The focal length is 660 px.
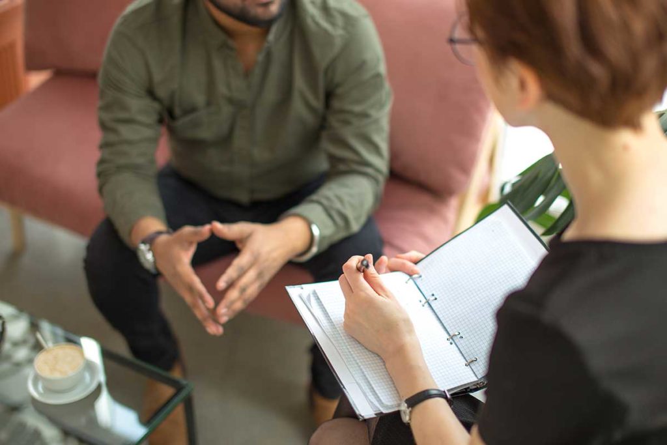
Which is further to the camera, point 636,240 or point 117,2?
point 117,2

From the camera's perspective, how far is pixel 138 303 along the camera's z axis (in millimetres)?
1407

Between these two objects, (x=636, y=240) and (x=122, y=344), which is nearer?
(x=636, y=240)

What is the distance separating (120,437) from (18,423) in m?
0.19

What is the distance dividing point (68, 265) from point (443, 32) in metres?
1.26

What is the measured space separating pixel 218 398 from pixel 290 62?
0.83 meters

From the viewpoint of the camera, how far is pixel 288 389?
5.37 ft

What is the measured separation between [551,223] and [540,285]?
712 millimetres

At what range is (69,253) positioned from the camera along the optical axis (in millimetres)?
1997

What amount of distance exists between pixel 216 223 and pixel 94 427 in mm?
447

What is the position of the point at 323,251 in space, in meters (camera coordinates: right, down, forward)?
(-0.02, 0.06, 1.37)

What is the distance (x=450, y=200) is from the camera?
1643mm

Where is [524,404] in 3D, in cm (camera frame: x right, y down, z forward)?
(18, 18, 64)

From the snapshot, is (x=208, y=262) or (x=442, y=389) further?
(x=208, y=262)

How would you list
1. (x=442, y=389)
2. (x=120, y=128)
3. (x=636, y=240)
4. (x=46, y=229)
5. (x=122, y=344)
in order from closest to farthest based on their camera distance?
(x=636, y=240), (x=442, y=389), (x=120, y=128), (x=122, y=344), (x=46, y=229)

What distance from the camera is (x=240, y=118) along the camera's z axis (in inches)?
54.5

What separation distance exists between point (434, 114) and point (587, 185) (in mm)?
909

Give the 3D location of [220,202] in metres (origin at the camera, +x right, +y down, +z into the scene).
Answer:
(-0.26, -0.05, 1.50)

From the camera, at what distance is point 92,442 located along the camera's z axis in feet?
3.98

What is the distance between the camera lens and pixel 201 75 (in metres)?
1.36

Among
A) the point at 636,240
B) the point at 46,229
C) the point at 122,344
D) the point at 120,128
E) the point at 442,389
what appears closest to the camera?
the point at 636,240

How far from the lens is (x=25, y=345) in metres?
1.35

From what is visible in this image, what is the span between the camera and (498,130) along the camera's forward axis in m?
1.84
